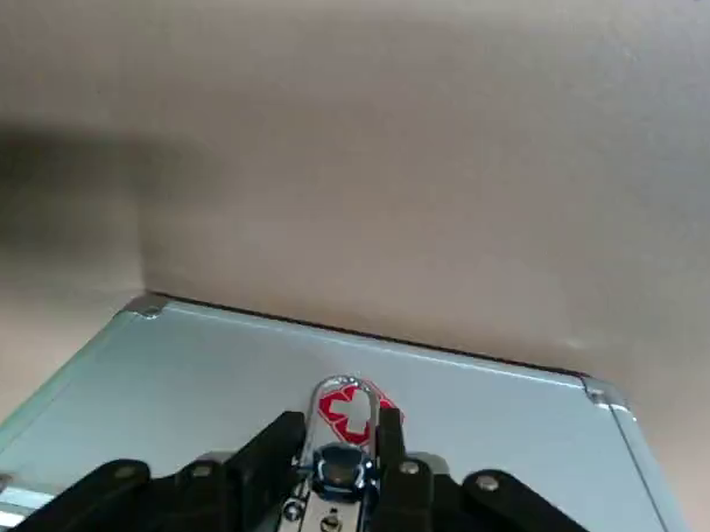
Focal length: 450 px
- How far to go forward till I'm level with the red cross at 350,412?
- 1.7 centimetres
